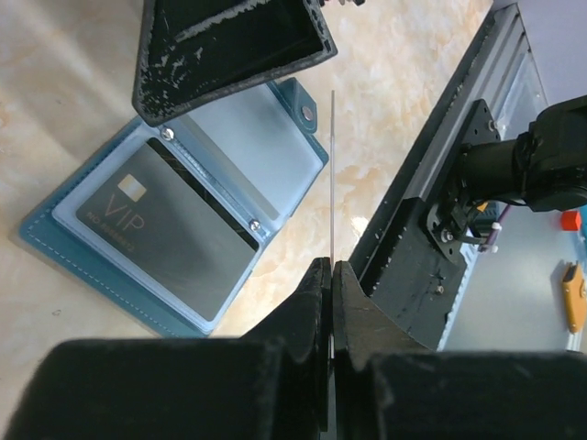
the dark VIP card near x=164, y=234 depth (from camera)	20.2 centimeters
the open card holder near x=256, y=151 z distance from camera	24.0 centimeters
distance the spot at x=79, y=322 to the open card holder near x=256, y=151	12.6 centimeters
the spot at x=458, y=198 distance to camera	39.4 centimeters
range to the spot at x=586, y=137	29.6 centimeters
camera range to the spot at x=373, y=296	32.3 centimeters
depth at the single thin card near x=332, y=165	29.5 centimeters
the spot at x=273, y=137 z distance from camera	24.8 centimeters
